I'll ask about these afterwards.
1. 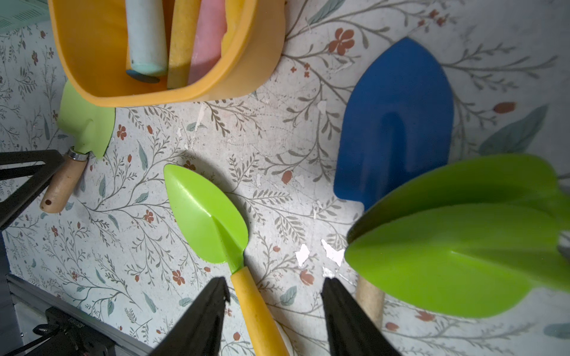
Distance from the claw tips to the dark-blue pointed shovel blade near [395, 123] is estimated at 113mm.
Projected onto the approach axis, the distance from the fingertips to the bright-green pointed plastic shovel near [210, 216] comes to 94mm.
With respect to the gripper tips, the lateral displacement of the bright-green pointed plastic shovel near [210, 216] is 65mm to the left.
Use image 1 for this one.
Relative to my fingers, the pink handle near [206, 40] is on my left.
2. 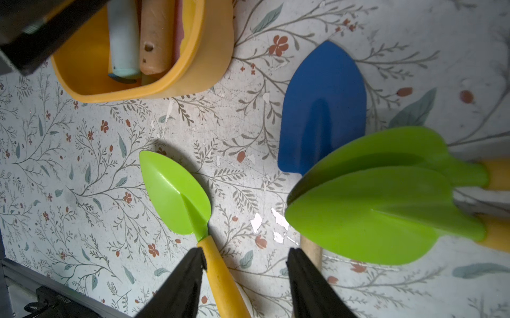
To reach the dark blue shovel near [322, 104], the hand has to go right.
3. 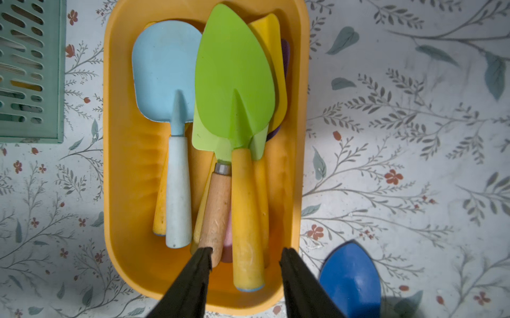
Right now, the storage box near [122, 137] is 156mm from the gripper tips.
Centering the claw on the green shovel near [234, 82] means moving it 13mm to the left and 71mm up.
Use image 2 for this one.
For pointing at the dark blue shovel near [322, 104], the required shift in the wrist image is up.
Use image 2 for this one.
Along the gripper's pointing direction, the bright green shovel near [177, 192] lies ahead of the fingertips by 102mm.
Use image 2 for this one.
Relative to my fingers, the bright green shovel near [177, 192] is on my left.
